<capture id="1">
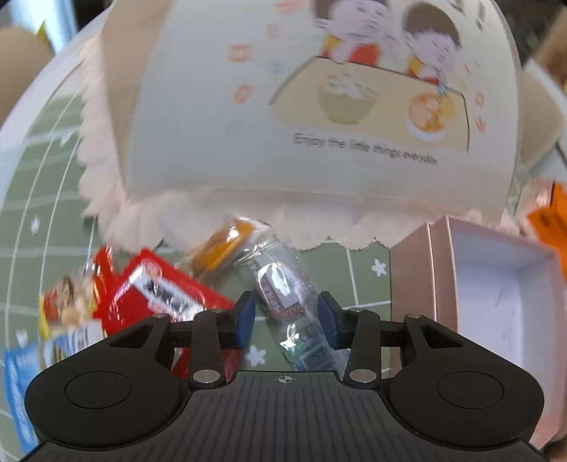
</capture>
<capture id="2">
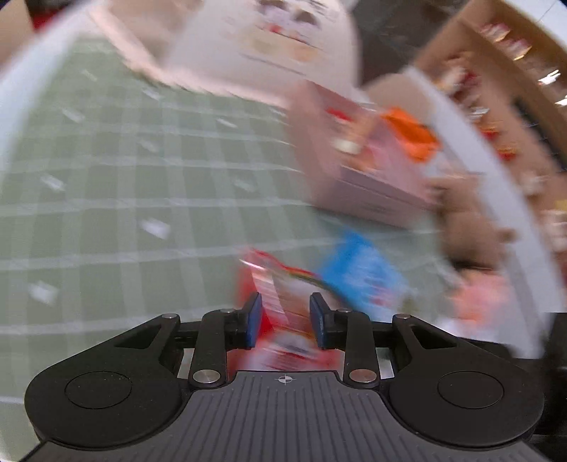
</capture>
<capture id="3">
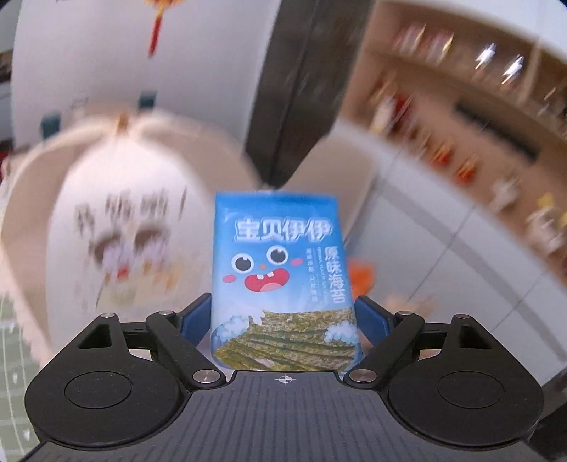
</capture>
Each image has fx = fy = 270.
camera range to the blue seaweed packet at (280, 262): 13.8 cm
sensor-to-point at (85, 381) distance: 4.6 cm
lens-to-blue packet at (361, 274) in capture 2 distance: 26.1 cm
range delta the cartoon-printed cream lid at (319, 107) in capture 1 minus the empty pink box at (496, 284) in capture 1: -5.6 cm
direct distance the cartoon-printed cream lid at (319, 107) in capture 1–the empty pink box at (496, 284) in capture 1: 24.8 cm
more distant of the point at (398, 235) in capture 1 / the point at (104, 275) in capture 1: The point at (398, 235) in capture 1
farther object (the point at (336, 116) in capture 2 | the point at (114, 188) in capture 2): The point at (336, 116) in capture 2
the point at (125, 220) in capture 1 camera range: 17.2 cm
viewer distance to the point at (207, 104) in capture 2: 31.6 cm
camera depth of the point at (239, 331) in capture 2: 9.4 cm
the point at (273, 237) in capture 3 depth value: 14.5 cm
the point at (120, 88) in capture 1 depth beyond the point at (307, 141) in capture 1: 6.5 cm
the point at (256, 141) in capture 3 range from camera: 202.4 cm
